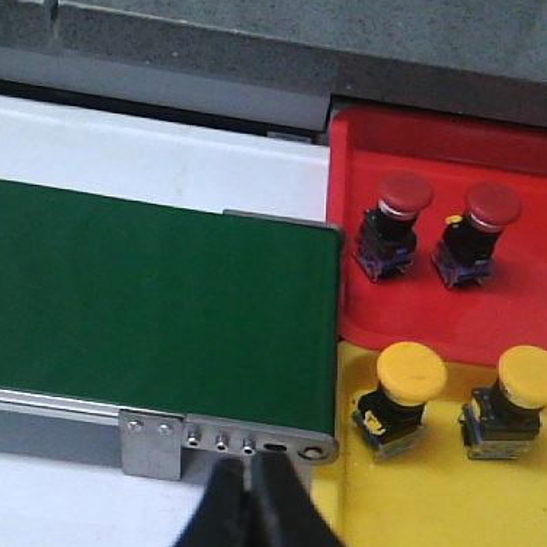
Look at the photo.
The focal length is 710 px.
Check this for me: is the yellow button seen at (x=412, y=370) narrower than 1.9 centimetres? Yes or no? No
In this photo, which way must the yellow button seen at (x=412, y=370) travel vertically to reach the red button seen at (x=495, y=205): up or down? up
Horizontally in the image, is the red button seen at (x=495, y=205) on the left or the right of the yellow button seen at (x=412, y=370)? right
